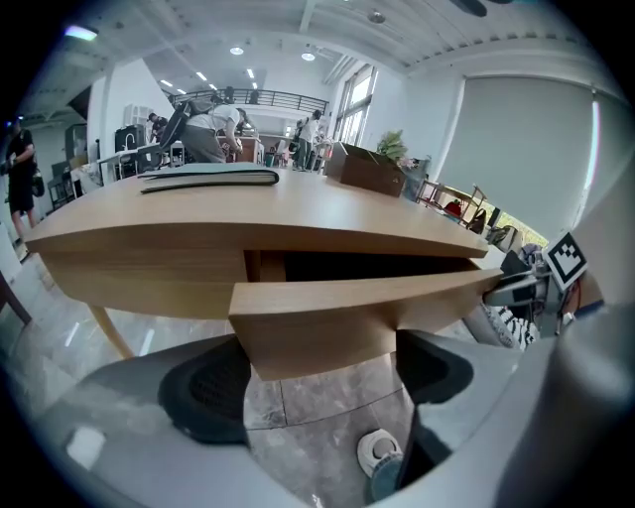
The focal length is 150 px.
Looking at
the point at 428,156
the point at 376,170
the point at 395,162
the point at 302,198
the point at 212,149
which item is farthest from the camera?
the point at 428,156

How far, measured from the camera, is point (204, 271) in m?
0.10

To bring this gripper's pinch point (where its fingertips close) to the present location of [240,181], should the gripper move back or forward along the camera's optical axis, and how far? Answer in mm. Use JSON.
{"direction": "forward", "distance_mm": 24}

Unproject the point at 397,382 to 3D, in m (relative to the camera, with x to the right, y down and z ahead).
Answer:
(0.237, 0.393, 0.371)

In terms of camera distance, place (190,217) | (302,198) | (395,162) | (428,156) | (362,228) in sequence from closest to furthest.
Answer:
(190,217) < (362,228) < (302,198) < (395,162) < (428,156)

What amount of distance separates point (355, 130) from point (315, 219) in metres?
4.85

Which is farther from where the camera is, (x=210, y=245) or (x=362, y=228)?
(x=362, y=228)

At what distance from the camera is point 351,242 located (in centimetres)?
8.8

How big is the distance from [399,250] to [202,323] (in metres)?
0.59

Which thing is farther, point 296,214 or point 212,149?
point 212,149

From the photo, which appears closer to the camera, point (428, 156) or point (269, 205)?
point (269, 205)

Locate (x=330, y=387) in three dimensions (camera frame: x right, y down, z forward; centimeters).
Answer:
(2.1, 35.8, 34.6)

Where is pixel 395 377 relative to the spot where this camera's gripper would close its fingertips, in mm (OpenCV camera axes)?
(226, 329, 275)

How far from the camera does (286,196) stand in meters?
0.12

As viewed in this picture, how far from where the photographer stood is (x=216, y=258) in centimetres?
10.0

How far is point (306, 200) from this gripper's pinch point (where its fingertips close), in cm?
10.5

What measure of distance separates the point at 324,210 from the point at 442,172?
7.782ft

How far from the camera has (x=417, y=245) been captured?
0.347 feet

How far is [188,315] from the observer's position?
13.1 cm

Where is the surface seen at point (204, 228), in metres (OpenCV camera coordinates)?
(-0.057, -0.015, 0.061)

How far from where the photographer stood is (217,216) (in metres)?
0.07

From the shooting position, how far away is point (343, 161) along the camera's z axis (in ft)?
1.08

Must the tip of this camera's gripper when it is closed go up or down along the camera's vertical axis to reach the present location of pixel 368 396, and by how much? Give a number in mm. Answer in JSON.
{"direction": "down", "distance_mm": 340}

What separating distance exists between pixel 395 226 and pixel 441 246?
2.01 inches

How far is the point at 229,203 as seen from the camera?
0.277 feet

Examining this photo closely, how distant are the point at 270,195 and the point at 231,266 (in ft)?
0.21

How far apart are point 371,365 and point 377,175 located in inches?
22.49
